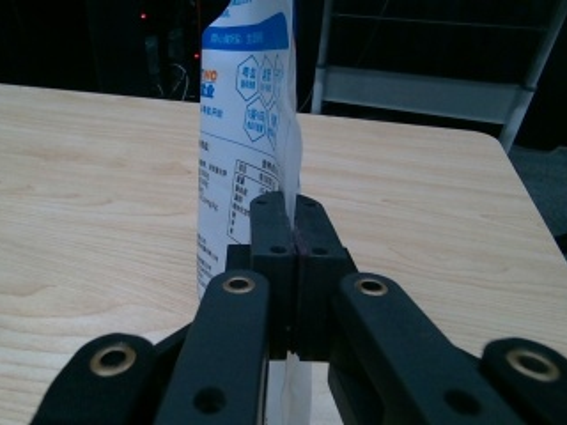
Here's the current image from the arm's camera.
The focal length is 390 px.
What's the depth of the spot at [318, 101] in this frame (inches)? Around 63.4 inches.
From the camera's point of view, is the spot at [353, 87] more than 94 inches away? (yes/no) No.
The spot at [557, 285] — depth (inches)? Around 10.1 inches.
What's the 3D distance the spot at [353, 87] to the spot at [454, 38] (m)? Around 0.382 meters.
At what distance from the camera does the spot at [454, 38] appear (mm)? Around 1430 millimeters.
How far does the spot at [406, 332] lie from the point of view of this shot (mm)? Around 62 millimeters.
